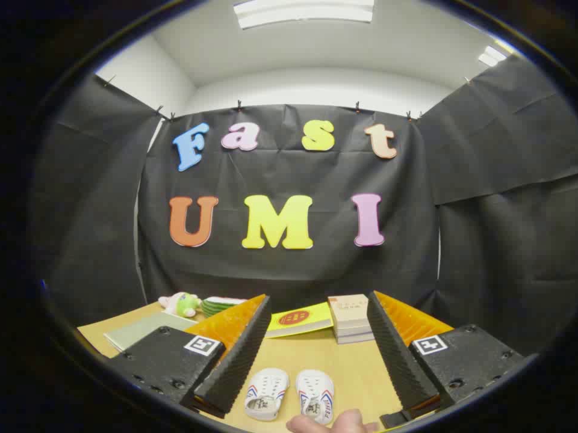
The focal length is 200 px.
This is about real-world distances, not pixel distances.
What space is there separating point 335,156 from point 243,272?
95.0 centimetres

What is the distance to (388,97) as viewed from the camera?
1435 millimetres

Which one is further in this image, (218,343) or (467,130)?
(467,130)

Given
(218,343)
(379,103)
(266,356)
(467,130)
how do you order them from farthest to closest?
(379,103) > (467,130) > (266,356) > (218,343)

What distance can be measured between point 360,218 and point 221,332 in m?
1.009

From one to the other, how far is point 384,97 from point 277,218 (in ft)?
5.601

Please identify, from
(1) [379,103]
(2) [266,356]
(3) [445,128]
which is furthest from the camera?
(1) [379,103]

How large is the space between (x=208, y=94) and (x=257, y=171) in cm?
175.7

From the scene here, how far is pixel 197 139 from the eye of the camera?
1.313m

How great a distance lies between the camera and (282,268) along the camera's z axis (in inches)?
39.30

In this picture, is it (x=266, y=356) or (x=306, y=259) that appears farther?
(x=306, y=259)

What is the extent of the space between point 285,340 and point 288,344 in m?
0.028

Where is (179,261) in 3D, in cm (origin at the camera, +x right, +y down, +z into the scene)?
(-71.2, 31.5, 109.1)

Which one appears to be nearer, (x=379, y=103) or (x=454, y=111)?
(x=454, y=111)

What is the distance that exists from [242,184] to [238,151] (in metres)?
0.297

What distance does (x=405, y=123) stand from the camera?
1158mm

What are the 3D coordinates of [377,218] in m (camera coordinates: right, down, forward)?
(0.474, 0.007, 0.992)

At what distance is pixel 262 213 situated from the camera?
1093 mm

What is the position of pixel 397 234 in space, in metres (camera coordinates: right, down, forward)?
(0.589, 0.110, 0.965)

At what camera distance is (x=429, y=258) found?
898 millimetres

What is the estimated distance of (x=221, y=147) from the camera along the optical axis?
1.259 metres

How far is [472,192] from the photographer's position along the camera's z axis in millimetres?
696

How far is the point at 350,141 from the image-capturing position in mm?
1162
